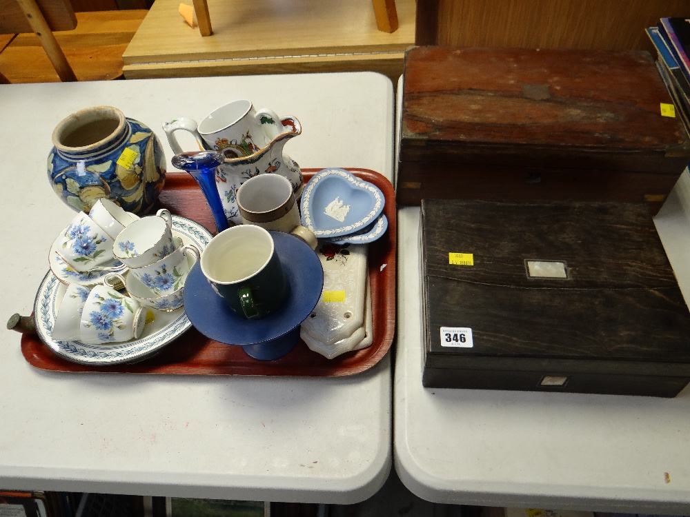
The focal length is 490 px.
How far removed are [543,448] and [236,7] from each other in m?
1.55

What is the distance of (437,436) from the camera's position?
2.18 ft

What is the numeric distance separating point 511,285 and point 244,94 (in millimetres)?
860

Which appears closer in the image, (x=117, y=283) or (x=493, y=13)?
(x=117, y=283)

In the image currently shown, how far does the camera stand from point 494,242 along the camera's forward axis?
739 mm

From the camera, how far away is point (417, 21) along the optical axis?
3.88 ft

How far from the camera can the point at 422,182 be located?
2.92 feet

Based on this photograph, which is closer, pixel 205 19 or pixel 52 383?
pixel 52 383

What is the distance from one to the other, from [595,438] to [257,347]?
48 cm

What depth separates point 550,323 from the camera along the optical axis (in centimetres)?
66

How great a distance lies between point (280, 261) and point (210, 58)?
1.03 m

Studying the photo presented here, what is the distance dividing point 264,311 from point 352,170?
1.39 feet

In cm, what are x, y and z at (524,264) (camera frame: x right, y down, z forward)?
(26, 1, 71)

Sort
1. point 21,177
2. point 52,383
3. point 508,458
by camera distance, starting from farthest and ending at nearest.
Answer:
point 21,177
point 52,383
point 508,458

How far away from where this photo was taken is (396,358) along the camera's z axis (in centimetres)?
75

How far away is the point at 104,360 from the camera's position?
73cm

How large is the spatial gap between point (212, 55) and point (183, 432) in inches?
45.5

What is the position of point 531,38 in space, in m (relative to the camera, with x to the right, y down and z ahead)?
(0.45, -0.54, 1.19)

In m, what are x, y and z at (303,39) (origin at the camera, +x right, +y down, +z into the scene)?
(-0.12, -0.64, 1.44)

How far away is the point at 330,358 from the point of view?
0.73m

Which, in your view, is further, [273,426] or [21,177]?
[21,177]

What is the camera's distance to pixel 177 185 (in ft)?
3.30

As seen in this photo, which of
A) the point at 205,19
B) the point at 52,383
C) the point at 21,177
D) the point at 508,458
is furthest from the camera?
the point at 205,19
